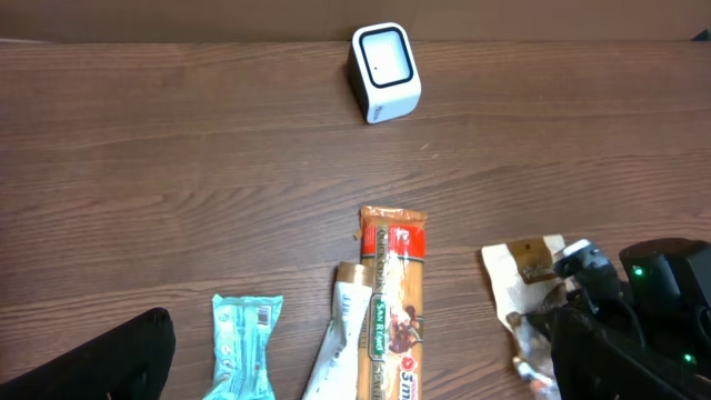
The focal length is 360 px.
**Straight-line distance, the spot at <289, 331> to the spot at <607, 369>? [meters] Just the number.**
0.441

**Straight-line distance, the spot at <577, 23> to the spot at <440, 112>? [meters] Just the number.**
0.339

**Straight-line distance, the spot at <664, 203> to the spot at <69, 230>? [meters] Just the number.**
0.937

